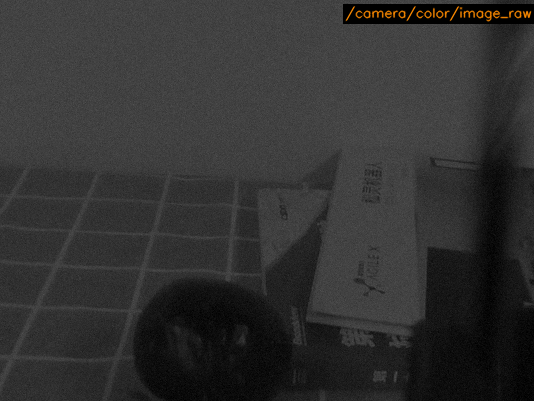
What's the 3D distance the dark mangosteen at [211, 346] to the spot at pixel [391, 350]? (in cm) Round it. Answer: 10 cm.
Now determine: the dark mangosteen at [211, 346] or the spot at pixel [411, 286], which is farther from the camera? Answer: The spot at pixel [411, 286].
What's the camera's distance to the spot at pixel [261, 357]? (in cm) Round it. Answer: 31 cm.
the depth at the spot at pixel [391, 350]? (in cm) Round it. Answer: 35 cm.
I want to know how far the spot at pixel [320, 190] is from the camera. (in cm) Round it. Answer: 50 cm.
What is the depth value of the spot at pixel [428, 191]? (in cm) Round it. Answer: 49 cm.
